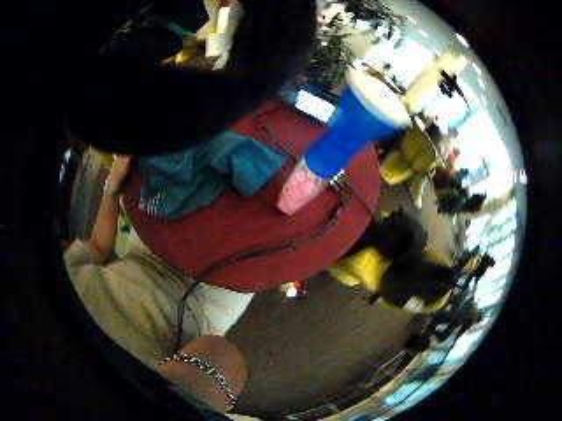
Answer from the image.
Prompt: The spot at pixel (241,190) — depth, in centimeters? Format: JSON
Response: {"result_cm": 22.6}

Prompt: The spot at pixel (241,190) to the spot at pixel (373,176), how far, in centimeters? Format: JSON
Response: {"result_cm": 39.5}

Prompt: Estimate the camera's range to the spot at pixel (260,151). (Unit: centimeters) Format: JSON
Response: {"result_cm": 26.0}

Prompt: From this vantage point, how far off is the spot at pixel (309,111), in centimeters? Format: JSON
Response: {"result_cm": 36.5}

